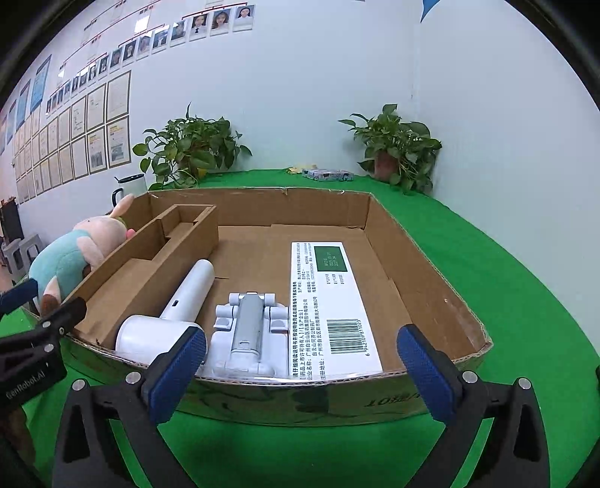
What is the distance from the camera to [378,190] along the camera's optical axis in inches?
32.09

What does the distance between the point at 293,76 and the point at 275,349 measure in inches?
48.36

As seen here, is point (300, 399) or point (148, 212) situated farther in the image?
point (148, 212)

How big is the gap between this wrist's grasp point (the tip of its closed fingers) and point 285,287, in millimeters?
115

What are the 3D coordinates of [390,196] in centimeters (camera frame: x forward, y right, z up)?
(72.9, 30.8, 21.6)

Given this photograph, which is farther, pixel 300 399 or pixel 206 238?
pixel 206 238

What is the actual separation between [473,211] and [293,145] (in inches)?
34.43

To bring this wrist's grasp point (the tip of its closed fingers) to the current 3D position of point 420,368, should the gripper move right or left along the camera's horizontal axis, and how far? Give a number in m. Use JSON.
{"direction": "right", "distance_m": 0.047}

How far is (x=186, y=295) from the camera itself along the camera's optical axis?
173 millimetres

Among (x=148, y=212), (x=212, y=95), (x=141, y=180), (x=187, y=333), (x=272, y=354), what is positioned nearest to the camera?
(x=187, y=333)

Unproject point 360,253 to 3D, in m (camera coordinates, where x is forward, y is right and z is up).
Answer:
(0.320, 0.085, 0.008)

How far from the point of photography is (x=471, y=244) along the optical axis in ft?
1.352

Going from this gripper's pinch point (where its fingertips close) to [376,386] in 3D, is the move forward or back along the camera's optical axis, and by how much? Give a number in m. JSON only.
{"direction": "back", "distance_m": 0.033}

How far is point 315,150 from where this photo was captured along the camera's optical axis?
3.550 feet

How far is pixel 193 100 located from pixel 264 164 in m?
0.565

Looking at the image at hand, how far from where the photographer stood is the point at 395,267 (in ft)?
0.847

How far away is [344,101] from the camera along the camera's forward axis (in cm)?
94.8

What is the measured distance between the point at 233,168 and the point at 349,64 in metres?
0.836

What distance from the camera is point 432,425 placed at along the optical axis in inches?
4.52

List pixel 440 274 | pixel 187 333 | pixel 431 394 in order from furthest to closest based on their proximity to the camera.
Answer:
1. pixel 440 274
2. pixel 187 333
3. pixel 431 394

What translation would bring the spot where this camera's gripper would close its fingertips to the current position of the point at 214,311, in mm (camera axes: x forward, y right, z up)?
(77, -84, -12)

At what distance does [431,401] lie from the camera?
0.062 metres

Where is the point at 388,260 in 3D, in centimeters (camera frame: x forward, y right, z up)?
(27.8, 11.1, -0.1)

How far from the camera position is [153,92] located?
858mm

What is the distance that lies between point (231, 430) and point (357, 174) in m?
1.219

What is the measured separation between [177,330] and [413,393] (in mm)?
138

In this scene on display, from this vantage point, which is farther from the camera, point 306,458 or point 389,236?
point 389,236
